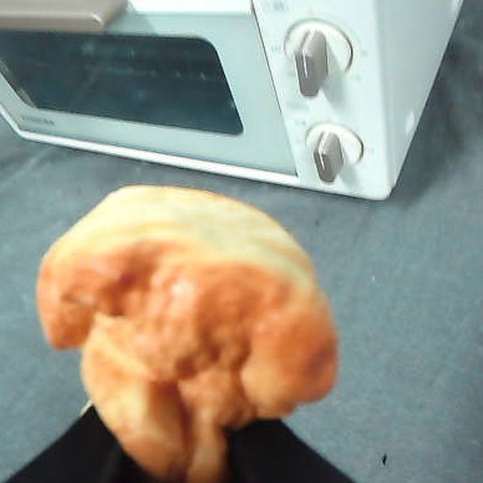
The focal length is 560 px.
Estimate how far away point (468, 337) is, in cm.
34.3
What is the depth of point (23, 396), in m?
0.426
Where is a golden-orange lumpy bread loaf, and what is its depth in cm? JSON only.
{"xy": [189, 320], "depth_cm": 7.9}
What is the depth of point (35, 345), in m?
0.448
